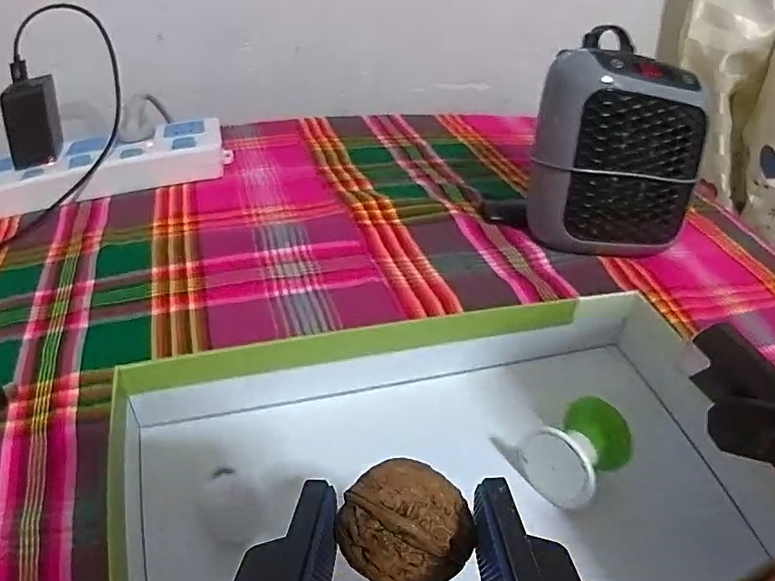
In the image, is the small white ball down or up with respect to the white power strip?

Down

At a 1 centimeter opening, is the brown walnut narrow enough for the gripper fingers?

No

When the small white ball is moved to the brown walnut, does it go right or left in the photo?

Right

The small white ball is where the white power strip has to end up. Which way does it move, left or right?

Right

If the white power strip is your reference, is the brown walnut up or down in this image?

Down

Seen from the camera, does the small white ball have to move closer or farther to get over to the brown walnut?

Closer

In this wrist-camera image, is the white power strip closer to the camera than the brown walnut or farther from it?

Farther

